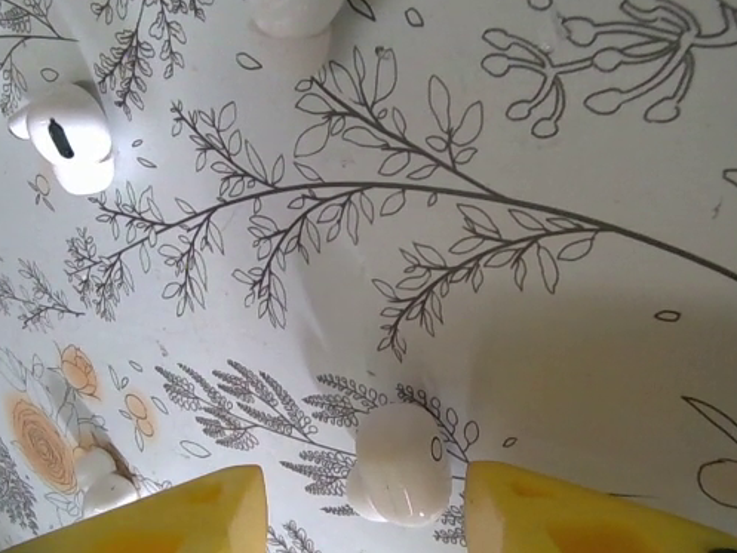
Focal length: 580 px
1. What's the camera depth reading for the spot at column 131, row 157 (cm)? Return JSON.
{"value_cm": 12.4}
2. How far back from the lens is the spot at column 490, row 541 (cm)? Return JSON.
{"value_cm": 7.9}
3. Estimate depth: the spot at column 727, row 304. In cm, please. Return JSON.
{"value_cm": 7.2}
4. Is the spot at column 248, row 165 nearer to the camera than the spot at column 587, row 380, or the other way round? Return JSON.
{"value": "spot at column 587, row 380"}
